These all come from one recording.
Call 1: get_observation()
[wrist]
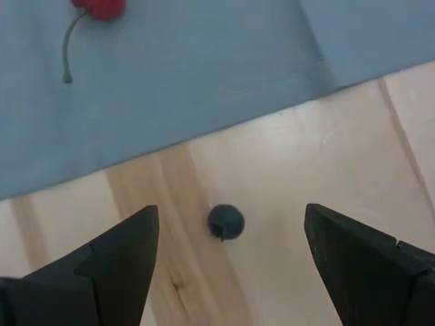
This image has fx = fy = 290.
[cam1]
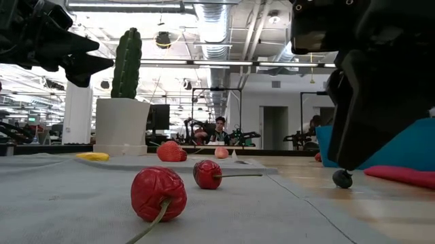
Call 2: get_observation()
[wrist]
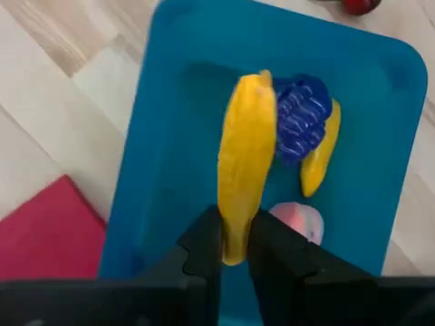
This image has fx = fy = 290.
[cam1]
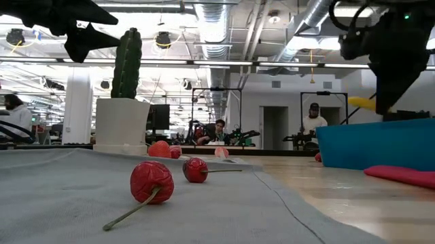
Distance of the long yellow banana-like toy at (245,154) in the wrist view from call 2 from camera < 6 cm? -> No.
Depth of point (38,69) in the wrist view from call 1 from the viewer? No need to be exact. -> 13 cm, roughly.
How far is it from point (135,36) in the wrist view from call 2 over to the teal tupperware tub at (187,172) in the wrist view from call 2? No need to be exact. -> About 10 cm, straight-line.
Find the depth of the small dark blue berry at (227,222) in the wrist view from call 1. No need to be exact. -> 12 cm or so.
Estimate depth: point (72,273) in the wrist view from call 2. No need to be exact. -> Maybe 19 cm.
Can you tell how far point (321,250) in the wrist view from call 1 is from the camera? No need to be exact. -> Maybe 10 cm.
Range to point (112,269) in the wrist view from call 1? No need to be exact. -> About 6 cm from the camera.
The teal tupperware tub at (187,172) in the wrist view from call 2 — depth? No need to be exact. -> Somewhere near 19 cm.
